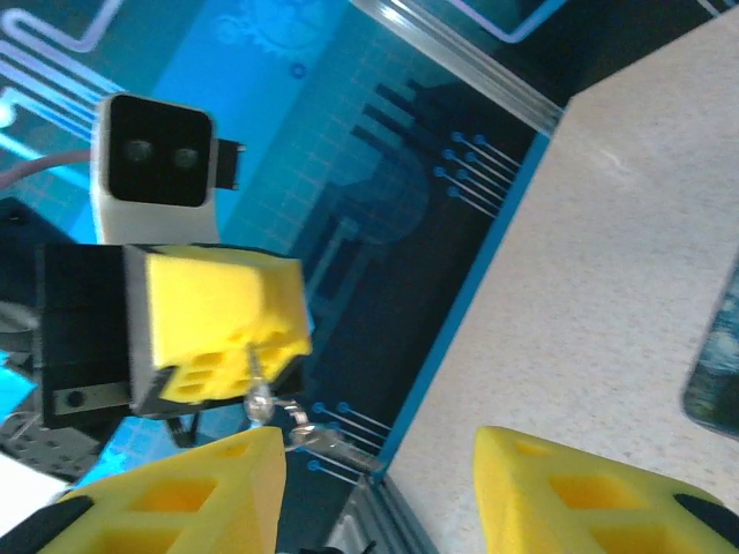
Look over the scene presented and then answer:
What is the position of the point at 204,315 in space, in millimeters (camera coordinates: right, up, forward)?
(-46, -9, 126)

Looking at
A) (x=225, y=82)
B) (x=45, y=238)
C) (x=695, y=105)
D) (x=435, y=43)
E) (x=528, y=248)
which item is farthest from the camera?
(x=435, y=43)

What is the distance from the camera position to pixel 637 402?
14.72 inches

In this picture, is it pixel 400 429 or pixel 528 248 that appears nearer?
pixel 528 248

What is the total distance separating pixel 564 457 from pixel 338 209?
0.719 metres

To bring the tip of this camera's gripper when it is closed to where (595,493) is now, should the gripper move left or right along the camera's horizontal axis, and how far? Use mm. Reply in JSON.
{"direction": "right", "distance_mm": 34}

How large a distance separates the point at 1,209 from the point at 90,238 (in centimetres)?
52.0

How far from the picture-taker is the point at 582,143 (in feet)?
2.195

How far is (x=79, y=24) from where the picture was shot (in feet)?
2.209

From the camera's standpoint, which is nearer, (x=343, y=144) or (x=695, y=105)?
(x=695, y=105)

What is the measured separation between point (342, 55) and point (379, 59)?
6.5 cm

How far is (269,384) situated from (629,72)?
716mm

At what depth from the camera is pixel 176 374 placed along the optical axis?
13.3 centimetres

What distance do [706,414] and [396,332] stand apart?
57.2 centimetres

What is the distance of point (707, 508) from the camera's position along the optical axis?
61mm

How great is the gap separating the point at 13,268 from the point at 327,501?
68.9cm

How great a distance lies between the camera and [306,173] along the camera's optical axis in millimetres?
759

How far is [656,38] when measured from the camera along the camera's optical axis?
0.597 metres

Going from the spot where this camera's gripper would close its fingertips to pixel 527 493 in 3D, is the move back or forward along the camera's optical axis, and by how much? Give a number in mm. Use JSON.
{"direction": "back", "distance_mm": 28}

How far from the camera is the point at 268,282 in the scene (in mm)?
127

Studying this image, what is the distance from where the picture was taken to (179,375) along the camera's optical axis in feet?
0.443

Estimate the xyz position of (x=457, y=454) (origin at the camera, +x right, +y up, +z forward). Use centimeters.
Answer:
(10.9, -21.7, 56.7)

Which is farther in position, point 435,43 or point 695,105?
point 435,43

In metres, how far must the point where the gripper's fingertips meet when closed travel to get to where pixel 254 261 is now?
0.074

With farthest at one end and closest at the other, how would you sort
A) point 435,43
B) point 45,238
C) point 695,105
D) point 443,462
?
point 435,43 → point 443,462 → point 695,105 → point 45,238

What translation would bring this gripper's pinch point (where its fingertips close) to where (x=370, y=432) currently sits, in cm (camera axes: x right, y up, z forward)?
(-0.3, -22.9, 69.8)

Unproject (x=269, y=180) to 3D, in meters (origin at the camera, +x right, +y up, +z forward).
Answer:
(-0.168, 0.167, 0.745)
